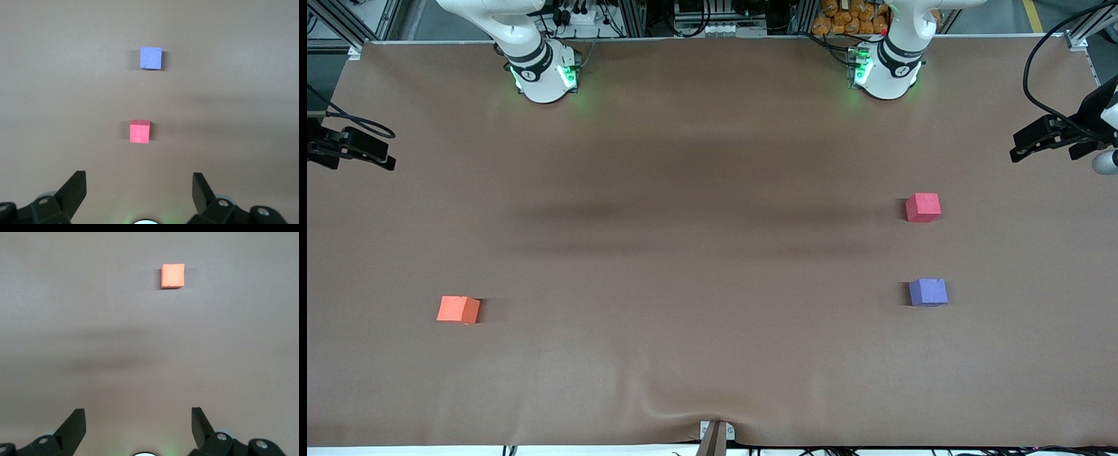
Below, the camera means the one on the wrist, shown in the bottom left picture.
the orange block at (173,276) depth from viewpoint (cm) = 52
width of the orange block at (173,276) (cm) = 7
